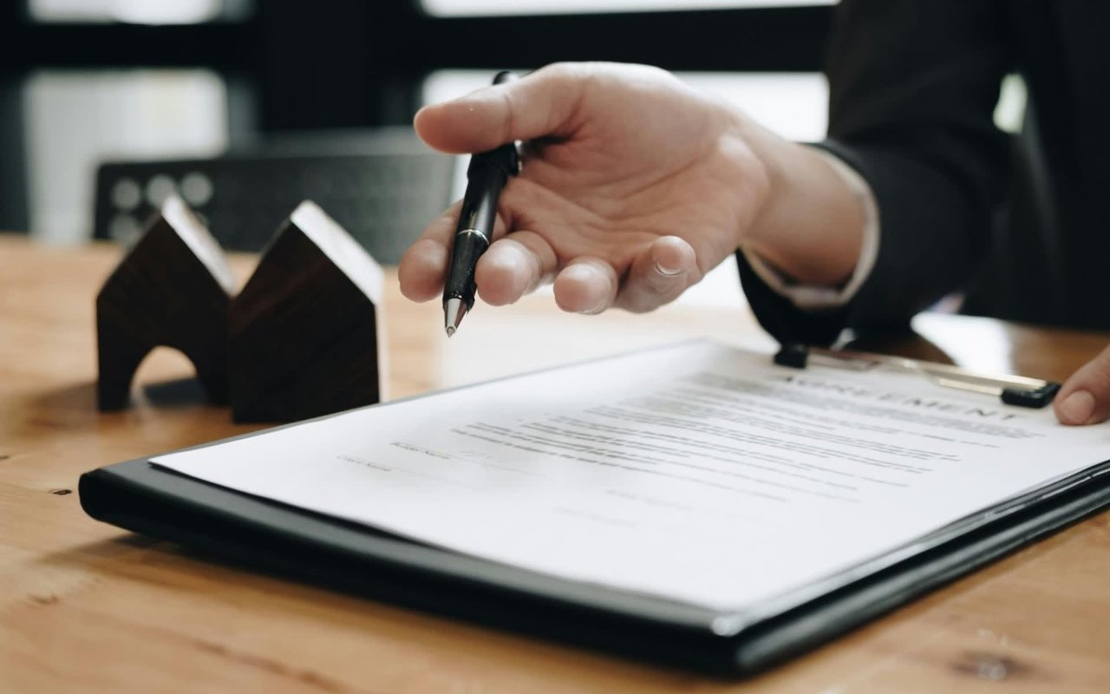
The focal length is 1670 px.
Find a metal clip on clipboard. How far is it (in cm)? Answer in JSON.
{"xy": [930, 371], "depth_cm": 68.9}
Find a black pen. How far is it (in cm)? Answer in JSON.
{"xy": [476, 223], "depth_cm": 64.0}
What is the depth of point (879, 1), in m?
0.961
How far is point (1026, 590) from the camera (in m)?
0.501
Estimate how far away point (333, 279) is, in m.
0.647
